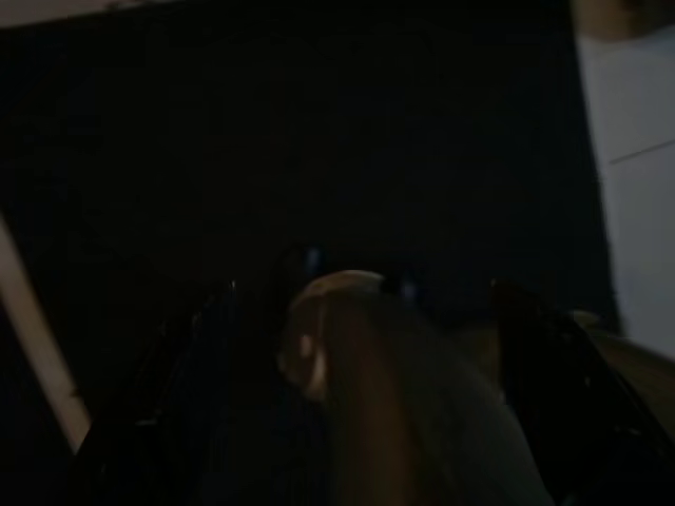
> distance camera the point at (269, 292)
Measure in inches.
22.9 in
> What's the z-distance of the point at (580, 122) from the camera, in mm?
698 mm
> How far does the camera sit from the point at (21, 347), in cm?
52.6 cm
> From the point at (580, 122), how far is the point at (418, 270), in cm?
38.1 cm
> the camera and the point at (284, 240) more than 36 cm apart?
yes
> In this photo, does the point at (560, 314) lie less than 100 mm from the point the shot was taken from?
yes
